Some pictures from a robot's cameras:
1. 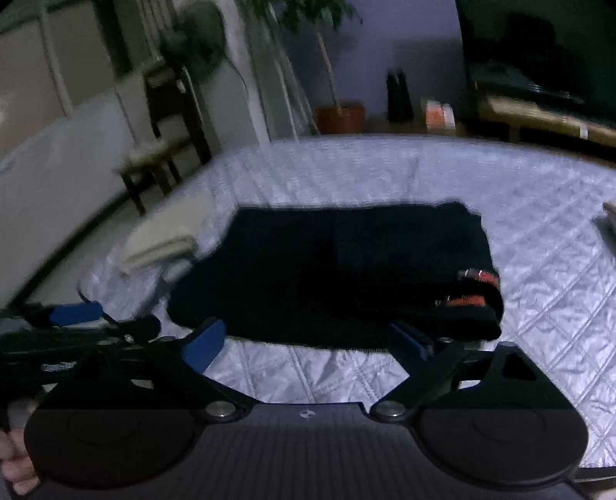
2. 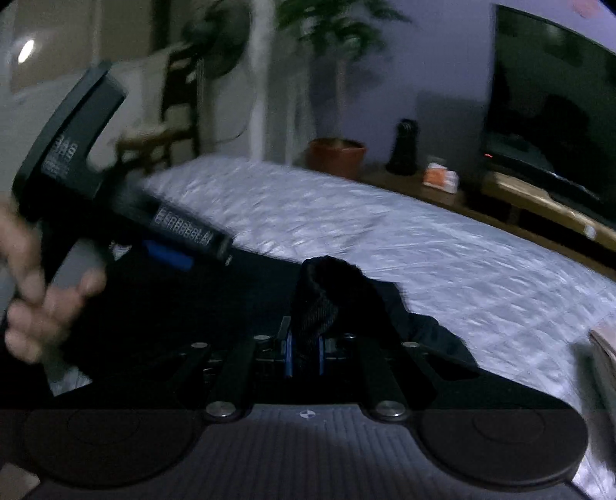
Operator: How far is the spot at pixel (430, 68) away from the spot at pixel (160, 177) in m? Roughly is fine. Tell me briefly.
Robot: I'd say 1.21 m.
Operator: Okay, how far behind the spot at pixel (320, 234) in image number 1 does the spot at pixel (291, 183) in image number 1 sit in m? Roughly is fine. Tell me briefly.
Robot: Roughly 0.18 m farther from the camera.
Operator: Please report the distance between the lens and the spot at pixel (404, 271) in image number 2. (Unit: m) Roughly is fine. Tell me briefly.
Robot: It's about 0.35 m away.
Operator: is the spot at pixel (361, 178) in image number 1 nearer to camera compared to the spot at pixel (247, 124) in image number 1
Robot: yes
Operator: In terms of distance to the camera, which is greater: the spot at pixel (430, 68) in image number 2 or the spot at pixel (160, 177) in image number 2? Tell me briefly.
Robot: The spot at pixel (430, 68) in image number 2.
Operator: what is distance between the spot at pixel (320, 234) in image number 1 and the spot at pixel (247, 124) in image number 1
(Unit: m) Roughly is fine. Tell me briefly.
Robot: Straight line: 1.12 m.
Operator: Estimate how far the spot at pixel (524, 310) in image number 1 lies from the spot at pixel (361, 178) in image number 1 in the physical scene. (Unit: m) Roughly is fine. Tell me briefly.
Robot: Close to 0.36 m.
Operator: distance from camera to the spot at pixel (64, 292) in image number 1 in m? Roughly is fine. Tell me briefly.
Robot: About 1.34 m from the camera.
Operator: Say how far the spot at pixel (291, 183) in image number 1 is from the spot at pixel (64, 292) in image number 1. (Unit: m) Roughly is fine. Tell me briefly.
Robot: I'd say 1.75 m.
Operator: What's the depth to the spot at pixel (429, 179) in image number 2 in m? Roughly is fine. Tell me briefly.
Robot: Maybe 1.01 m.
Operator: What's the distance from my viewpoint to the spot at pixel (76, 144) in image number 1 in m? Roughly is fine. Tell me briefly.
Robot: Around 1.63 m.
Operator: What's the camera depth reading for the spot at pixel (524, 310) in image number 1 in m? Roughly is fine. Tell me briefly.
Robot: Its depth is about 0.23 m.
